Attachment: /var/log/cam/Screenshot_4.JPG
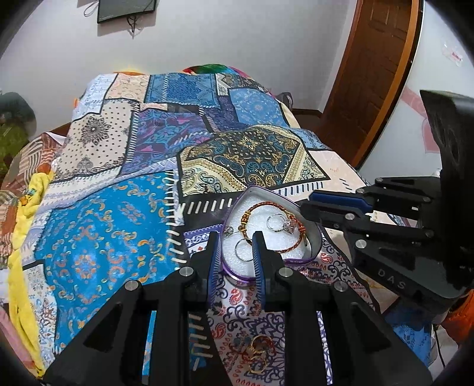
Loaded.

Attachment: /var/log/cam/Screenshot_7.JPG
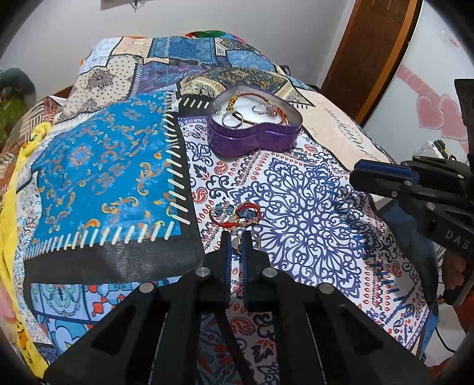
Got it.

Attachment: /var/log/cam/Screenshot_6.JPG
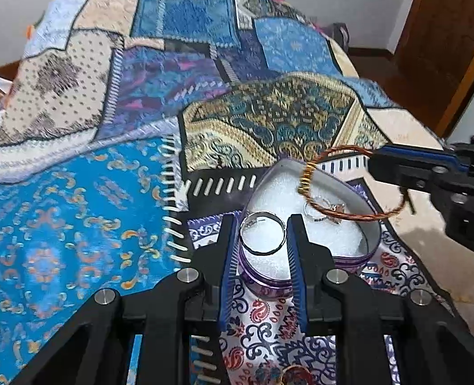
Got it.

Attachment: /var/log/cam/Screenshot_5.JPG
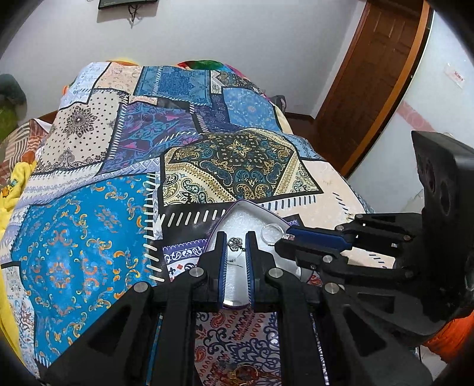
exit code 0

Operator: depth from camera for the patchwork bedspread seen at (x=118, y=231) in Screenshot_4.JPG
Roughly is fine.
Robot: 18 centimetres.
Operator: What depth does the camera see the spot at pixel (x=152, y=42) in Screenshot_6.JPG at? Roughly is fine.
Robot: 48 centimetres.
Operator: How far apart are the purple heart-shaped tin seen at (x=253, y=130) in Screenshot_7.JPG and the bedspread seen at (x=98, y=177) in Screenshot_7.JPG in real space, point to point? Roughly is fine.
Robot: 15 centimetres.
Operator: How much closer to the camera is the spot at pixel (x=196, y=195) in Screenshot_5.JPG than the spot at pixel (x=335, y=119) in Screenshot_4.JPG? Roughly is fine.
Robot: 159 centimetres.
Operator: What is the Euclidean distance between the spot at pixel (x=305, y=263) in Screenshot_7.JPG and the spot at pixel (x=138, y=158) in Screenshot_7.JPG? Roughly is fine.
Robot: 16 centimetres.
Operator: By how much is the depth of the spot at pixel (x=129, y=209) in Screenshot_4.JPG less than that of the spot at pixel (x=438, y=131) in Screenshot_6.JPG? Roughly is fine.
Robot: 85 centimetres.
